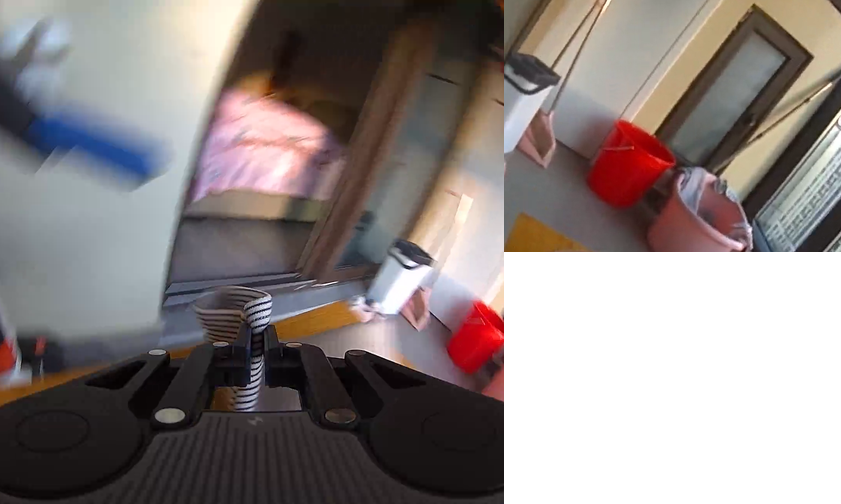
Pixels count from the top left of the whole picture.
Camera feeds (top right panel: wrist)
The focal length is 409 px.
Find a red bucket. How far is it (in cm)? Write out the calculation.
Location: (629, 166)
Opposite edges: (598, 151), (655, 183)
Span in pixels = sqrt((655 - 598)^2 + (183 - 151)^2) = 65 px
Physical span ≈ 30.3 cm
Depth = focal length * physical span / span in pixels = 409 * 30.3 / 65 = 190.7 cm
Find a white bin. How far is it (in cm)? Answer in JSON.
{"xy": [515, 106], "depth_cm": 137.8}
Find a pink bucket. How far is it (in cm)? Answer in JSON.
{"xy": [697, 237], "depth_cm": 163.5}
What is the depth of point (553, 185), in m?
1.619
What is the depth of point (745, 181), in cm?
225.5
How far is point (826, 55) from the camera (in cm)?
206.0
